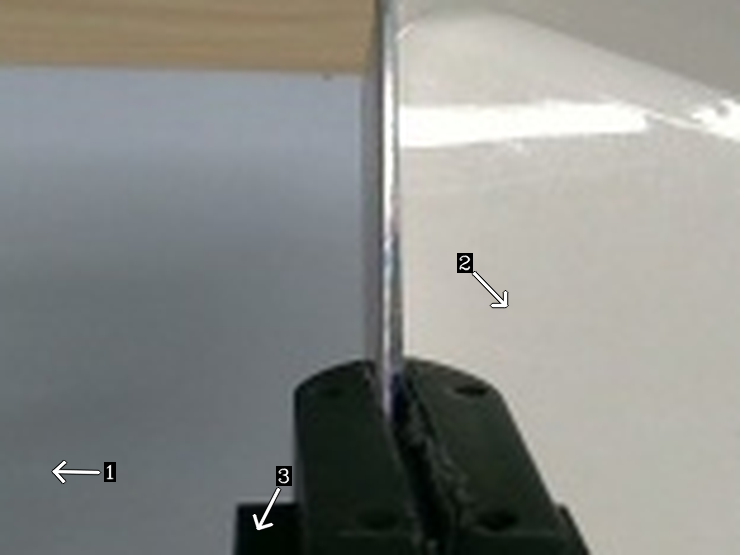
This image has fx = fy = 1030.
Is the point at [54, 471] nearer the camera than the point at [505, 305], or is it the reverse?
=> The point at [505, 305]
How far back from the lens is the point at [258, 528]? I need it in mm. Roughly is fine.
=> 89 mm
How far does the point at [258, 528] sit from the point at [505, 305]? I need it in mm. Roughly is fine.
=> 68 mm
